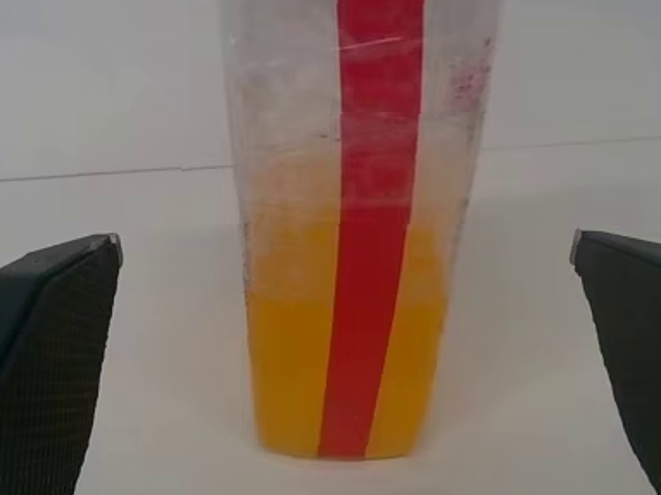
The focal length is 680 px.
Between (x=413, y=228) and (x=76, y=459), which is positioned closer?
(x=76, y=459)

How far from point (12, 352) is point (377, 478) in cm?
11.1

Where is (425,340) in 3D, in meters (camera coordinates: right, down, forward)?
(0.019, 0.019, 0.140)

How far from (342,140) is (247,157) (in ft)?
0.056

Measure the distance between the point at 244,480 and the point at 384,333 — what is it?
51 mm

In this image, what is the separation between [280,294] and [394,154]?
0.121 feet

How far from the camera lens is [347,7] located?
0.325 feet

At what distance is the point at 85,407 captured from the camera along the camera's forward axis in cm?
8.4

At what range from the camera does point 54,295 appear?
0.075m

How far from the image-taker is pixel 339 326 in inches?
5.35

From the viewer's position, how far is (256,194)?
0.393ft

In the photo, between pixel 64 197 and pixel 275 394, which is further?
pixel 64 197

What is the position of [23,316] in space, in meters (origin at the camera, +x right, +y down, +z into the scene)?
(-0.032, 0.007, 0.069)

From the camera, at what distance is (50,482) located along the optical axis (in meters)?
0.073

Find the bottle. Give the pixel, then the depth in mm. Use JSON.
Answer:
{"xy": [361, 128], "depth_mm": 111}

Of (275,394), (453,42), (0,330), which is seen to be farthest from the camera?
(275,394)

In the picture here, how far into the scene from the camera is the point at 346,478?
0.158m

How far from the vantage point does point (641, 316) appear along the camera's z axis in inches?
3.44
